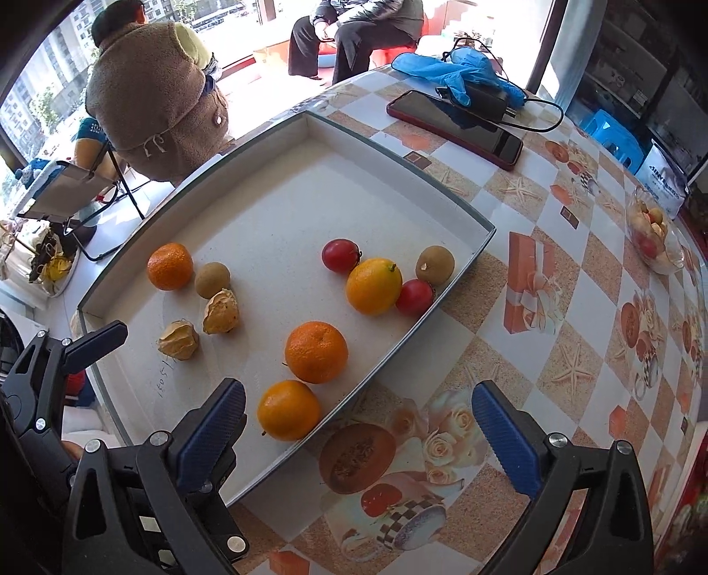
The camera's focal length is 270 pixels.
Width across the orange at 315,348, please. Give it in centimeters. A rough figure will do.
roughly 3 centimeters

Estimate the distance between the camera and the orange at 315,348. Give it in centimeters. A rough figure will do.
roughly 14 centimeters

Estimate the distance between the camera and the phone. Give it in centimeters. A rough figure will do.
roughly 25 centimeters

